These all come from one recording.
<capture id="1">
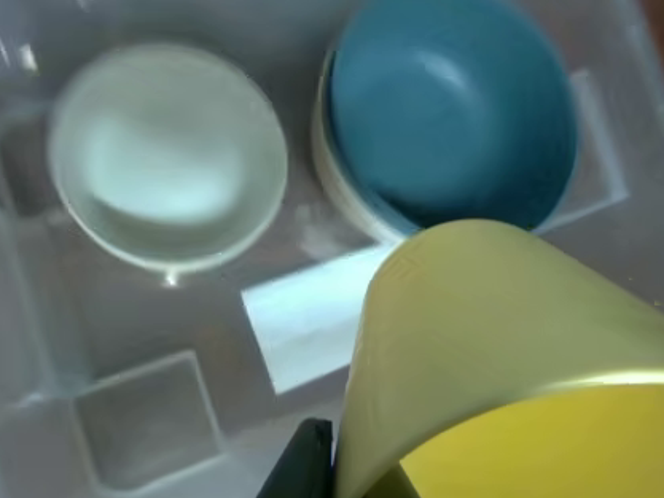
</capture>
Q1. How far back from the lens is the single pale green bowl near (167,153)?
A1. About 31.5 cm from the camera.

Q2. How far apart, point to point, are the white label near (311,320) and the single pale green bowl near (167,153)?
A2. 14.3 cm

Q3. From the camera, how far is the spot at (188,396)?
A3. The depth is 32.1 cm.

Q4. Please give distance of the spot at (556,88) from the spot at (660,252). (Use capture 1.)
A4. My estimate is 12.5 cm.

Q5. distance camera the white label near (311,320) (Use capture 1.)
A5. I'd estimate 35.5 cm.

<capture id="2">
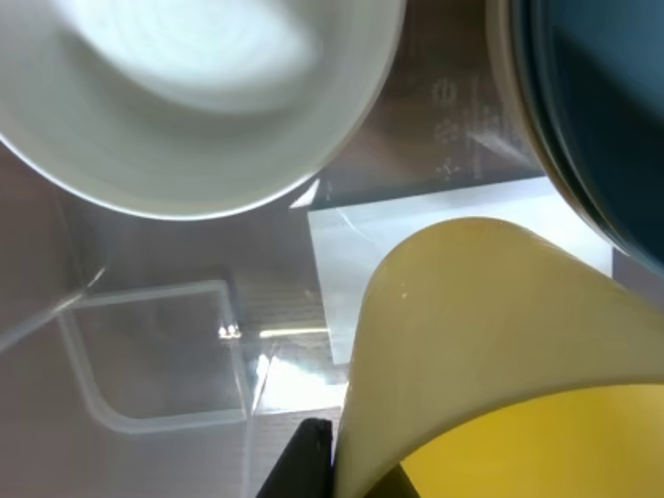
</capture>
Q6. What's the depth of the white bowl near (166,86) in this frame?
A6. 18.0 cm from the camera.

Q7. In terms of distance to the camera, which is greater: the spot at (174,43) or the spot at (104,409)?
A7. That's the spot at (104,409).

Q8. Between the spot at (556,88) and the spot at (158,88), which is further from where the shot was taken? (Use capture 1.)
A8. The spot at (556,88) is the more distant one.

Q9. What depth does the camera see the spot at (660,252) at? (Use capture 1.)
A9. The camera is 33.2 cm from the spot at (660,252).

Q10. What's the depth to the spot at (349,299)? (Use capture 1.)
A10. 36.5 cm from the camera.

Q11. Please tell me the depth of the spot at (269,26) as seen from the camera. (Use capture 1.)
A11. The spot at (269,26) sits about 32.9 cm away.

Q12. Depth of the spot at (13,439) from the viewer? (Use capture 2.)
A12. 25.2 cm, roughly.

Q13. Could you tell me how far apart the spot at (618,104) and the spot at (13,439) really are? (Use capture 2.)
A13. Straight line: 30.3 cm.

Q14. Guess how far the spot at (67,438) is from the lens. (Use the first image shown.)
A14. The depth is 29.6 cm.

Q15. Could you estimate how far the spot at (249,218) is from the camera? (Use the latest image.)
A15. Somewhere near 21.7 cm.

